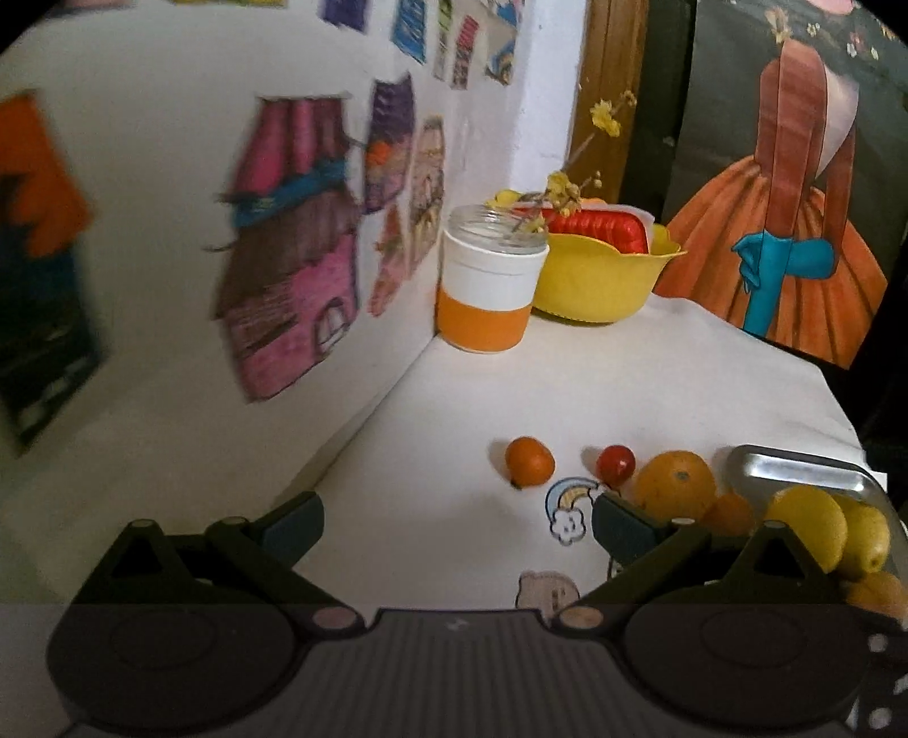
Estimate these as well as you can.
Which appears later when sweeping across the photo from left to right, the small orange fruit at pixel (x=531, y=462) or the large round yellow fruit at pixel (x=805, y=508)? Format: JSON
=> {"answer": "the large round yellow fruit"}
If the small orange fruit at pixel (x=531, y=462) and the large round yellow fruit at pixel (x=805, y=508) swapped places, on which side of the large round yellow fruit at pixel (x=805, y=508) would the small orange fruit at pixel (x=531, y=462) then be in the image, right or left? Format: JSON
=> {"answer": "right"}
